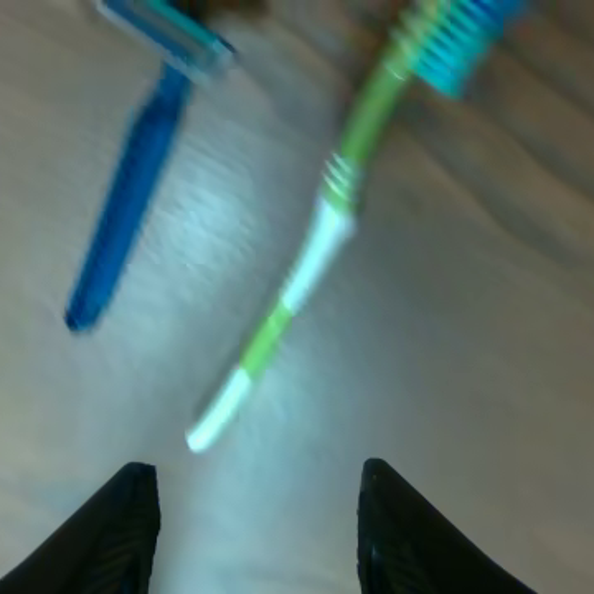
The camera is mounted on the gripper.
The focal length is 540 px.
- Which of the toothbrush seen at [307, 282] or the razor seen at [131, 197] could be slid left, as the camera sees it, without getting any closer to the other?
= the razor
- To widen the gap between the razor seen at [131, 197] and the toothbrush seen at [307, 282] by nudging only the toothbrush seen at [307, 282], which side of the toothbrush seen at [307, 282] do you touch, left or right, in the camera's view?
= left
